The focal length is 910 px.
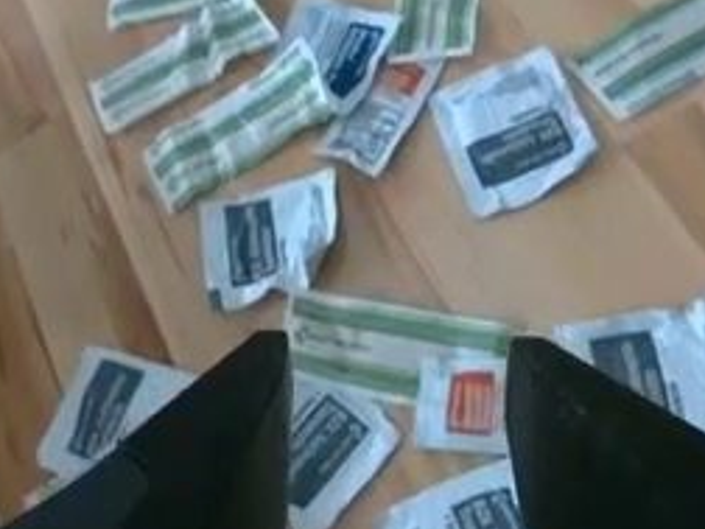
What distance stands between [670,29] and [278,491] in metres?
0.296

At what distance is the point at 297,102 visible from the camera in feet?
1.176

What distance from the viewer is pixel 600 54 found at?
33.9 centimetres

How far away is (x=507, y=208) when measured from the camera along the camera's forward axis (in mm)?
326

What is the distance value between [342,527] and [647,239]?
14.1 cm

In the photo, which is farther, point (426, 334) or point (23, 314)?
point (23, 314)

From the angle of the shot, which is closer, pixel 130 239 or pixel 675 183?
pixel 675 183

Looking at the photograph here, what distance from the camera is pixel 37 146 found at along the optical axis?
0.392m

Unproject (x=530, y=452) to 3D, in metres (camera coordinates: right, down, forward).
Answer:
(0.019, 0.020, 0.097)

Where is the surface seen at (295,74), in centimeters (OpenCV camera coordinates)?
(-2.3, -7.6, 36.1)

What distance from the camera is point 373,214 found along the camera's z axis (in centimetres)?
33.9

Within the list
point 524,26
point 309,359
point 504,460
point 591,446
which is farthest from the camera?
point 524,26

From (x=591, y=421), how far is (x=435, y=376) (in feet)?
0.744

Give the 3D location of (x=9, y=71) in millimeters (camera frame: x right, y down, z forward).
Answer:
(-159, -90, 413)

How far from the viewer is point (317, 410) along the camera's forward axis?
1.031 ft

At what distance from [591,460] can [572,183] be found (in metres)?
0.253

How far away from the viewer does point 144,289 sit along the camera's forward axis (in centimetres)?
35.2

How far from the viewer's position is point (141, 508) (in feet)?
0.214

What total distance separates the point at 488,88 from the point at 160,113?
5.45 inches

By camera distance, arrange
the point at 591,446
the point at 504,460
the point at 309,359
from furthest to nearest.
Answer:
the point at 309,359, the point at 504,460, the point at 591,446

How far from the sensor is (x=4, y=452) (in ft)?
1.121

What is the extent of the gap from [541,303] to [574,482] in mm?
230

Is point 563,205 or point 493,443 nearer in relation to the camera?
point 493,443
